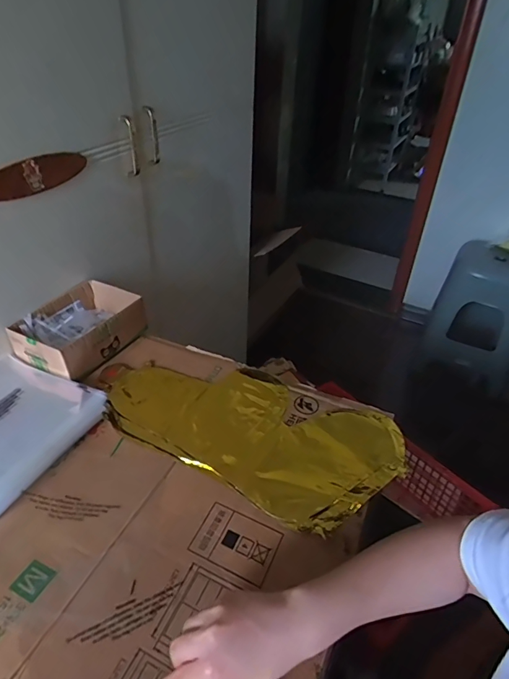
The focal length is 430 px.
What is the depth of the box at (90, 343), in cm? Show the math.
Endpoints: (28, 364), (139, 295)
Real size ≈ 22.4 cm
Apparent size = sqrt((139 - 28)^2 + (364 - 295)^2) = 131 px
Distance = focal length * real size / apparent size = 430 * 22.4 / 131 = 73.5 cm
